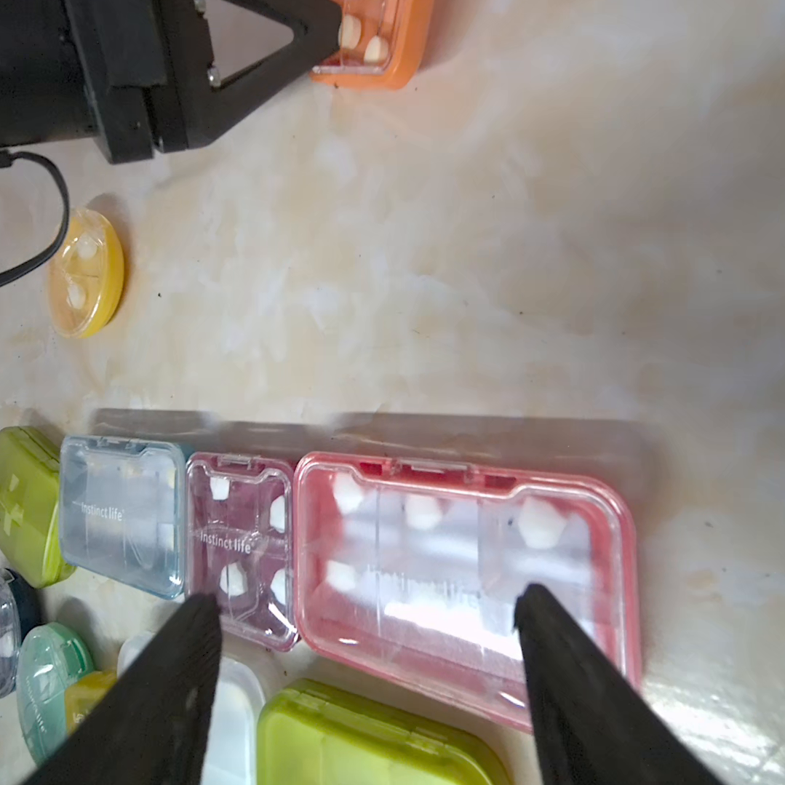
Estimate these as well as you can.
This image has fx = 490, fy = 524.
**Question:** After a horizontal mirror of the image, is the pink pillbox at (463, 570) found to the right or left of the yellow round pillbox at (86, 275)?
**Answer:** left

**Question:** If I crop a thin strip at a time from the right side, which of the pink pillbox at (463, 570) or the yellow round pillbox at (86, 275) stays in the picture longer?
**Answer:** the yellow round pillbox

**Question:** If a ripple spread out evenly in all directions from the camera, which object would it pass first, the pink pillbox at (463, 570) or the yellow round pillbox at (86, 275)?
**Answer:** the pink pillbox

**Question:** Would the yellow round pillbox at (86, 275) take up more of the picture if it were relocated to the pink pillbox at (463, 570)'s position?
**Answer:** yes

